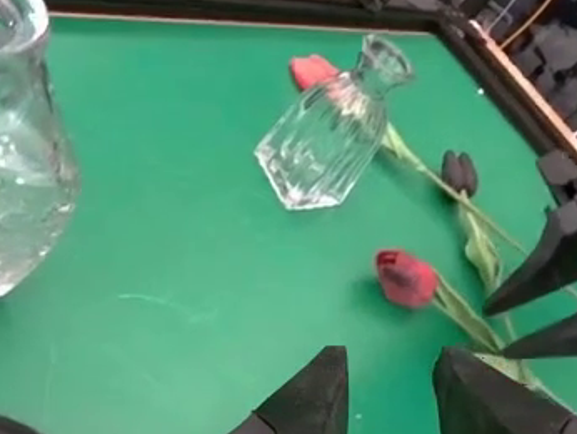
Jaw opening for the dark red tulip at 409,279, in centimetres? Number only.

4.2

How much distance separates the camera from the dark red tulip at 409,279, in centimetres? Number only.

34.1

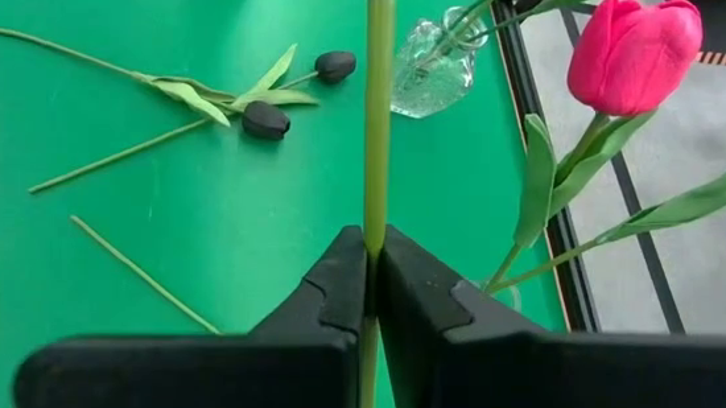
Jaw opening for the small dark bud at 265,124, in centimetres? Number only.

4.5

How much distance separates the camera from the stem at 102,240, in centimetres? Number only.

36.5

